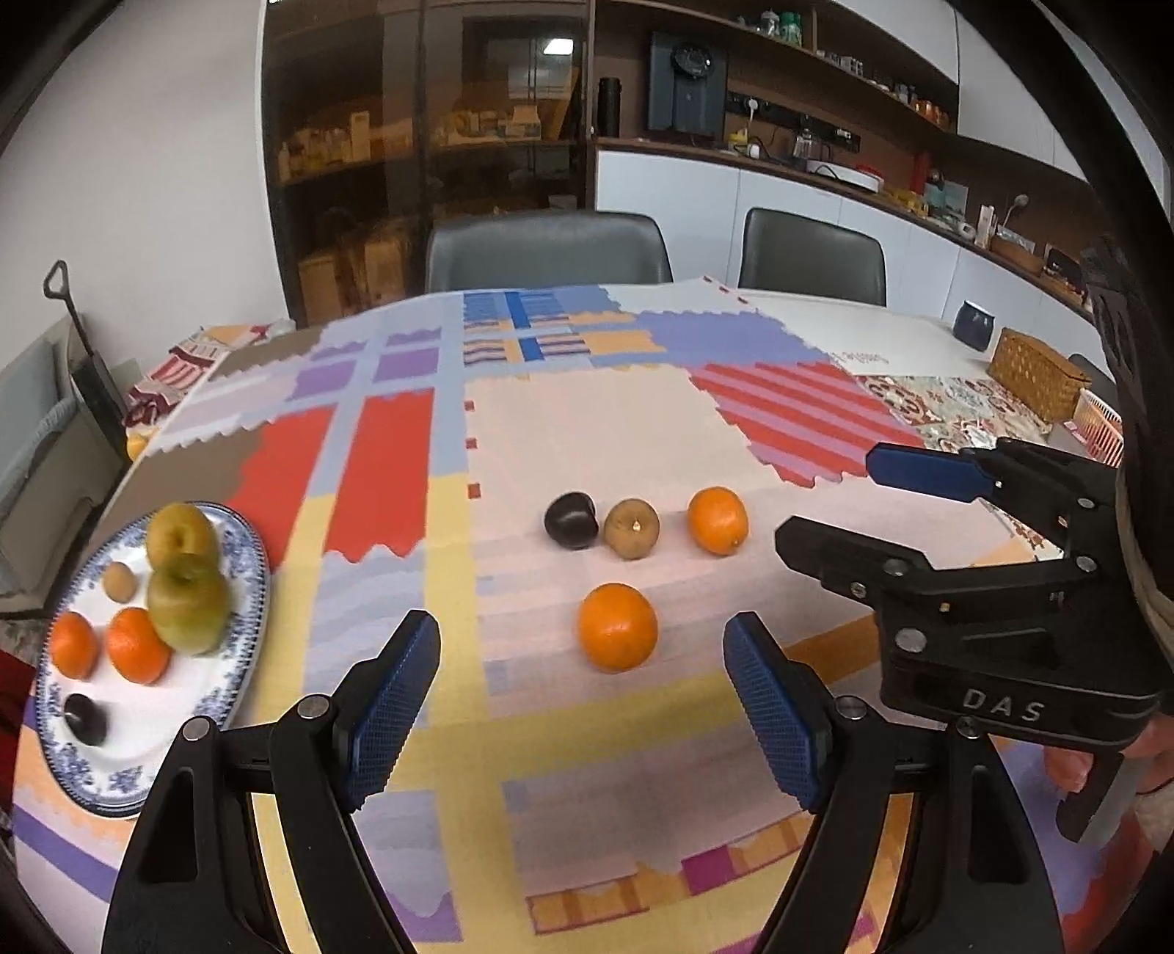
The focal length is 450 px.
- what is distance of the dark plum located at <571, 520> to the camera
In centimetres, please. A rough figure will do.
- approximately 22 centimetres
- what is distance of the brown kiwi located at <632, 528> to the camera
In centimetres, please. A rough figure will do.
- approximately 21 centimetres
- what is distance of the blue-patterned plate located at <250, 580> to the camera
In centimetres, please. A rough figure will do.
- approximately 18 centimetres
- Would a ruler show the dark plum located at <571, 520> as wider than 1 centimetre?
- yes
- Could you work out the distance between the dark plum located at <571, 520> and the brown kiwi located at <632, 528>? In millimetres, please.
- approximately 29 millimetres
